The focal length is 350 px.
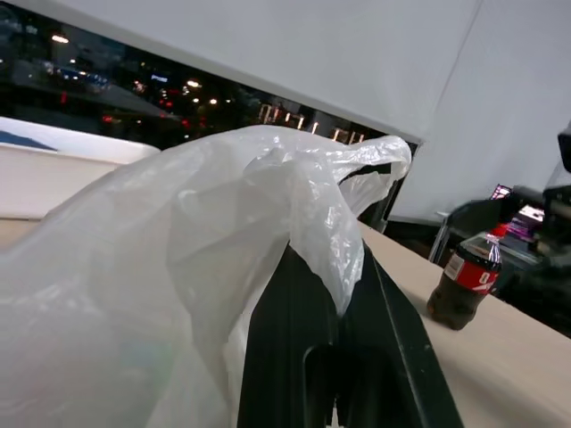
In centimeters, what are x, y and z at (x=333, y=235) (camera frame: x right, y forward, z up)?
(0.9, 6.6, -0.4)

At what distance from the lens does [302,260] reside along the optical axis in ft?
0.228

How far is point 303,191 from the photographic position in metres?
0.073

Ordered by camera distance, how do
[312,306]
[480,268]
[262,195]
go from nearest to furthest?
[312,306] → [262,195] → [480,268]

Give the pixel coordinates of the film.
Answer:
(312, 223)

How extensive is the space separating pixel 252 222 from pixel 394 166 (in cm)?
4.7

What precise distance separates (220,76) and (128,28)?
224mm

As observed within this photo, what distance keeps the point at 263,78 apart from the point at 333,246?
92.5 cm

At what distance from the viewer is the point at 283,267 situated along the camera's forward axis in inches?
2.67

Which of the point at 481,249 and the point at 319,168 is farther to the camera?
the point at 481,249

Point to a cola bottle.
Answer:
[464,284]

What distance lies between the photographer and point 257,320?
6.0 cm

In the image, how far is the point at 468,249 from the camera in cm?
44.7

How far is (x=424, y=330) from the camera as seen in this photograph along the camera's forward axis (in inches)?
2.35

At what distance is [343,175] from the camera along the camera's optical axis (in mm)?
90

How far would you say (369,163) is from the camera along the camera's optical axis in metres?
0.096

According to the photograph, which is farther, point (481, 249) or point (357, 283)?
point (481, 249)

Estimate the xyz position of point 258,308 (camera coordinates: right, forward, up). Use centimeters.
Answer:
(-0.5, 6.1, -1.6)
